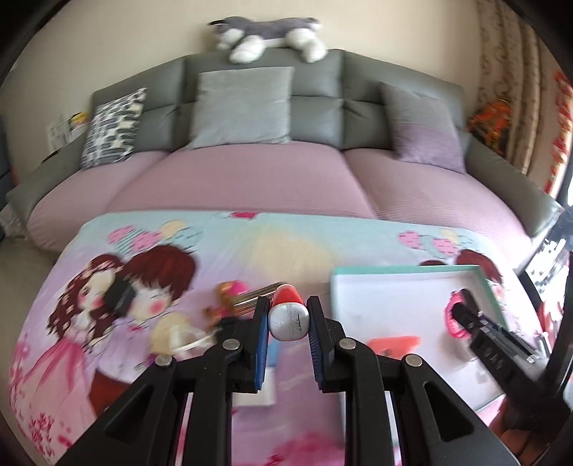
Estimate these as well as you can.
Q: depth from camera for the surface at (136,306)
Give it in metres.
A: 0.261
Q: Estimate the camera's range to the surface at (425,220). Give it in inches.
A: 18.4
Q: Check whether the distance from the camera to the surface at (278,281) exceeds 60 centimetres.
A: no
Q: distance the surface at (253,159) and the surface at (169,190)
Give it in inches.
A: 10.5
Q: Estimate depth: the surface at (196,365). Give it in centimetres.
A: 7.0
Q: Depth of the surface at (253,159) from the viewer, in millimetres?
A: 631
